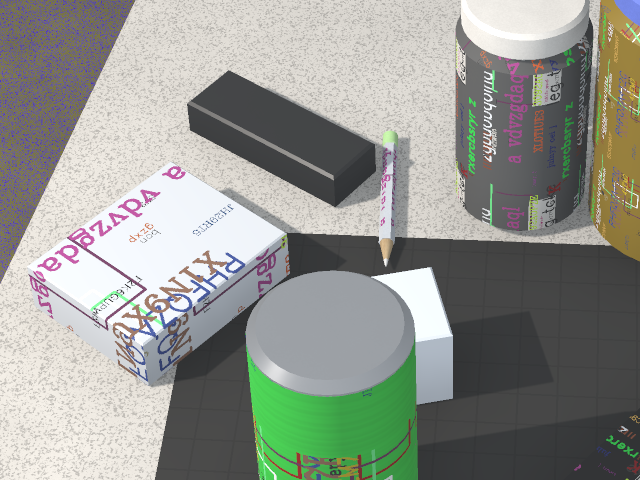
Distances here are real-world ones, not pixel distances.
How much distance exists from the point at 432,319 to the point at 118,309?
14.4 centimetres

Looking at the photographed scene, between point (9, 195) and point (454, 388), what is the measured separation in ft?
3.537

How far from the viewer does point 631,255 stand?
102.3 cm

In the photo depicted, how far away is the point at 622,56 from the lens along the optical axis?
951 millimetres

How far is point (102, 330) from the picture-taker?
3.243ft

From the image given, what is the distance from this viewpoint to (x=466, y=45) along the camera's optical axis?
0.986m

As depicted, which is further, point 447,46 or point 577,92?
point 447,46

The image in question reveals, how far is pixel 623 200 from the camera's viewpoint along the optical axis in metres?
1.005

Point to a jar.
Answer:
[522, 110]

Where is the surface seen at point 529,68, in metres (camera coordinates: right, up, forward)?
(0.094, 0.077, 0.973)

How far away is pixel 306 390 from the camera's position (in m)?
0.824

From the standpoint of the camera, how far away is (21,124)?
2064 millimetres

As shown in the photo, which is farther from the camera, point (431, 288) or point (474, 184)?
point (474, 184)

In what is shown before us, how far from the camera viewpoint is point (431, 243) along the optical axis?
3.430 ft

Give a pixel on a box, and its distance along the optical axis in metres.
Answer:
[159, 271], 1.000 metres

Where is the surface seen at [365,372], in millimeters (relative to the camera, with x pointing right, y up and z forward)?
(17, -50, 825)

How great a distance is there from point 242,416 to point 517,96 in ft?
0.623

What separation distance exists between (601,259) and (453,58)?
16.5 centimetres

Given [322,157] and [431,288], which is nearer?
[431,288]
